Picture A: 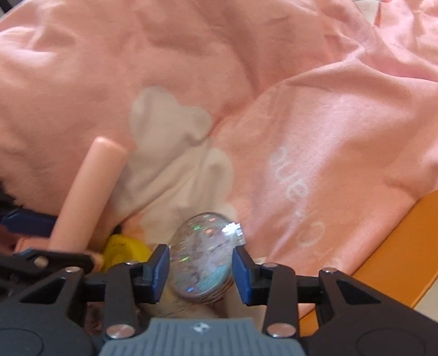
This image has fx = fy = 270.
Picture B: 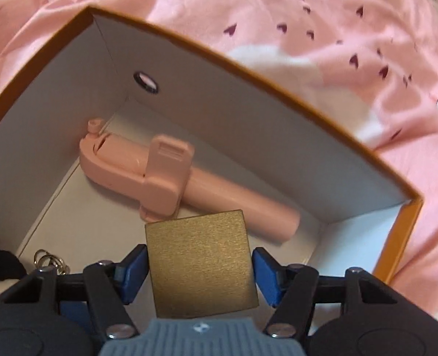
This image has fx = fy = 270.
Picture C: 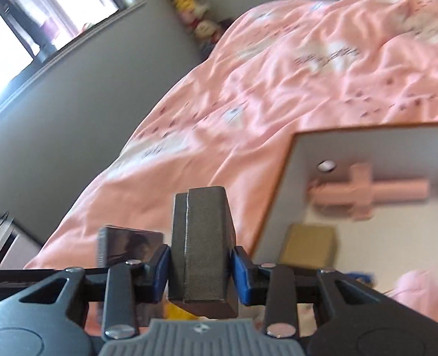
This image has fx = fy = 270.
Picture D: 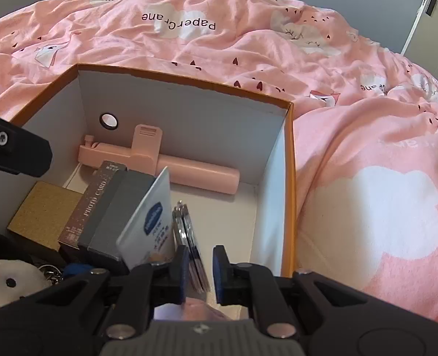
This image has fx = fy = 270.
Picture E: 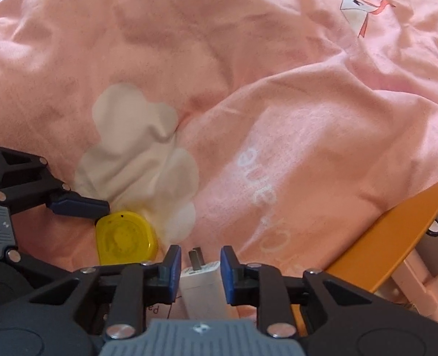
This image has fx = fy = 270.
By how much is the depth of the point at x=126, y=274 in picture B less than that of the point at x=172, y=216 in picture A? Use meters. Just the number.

0.126

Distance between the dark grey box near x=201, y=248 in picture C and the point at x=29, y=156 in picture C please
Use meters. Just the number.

1.490

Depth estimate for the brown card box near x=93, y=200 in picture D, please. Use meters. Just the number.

0.197

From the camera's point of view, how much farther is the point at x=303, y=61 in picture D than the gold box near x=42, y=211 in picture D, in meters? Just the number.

0.333

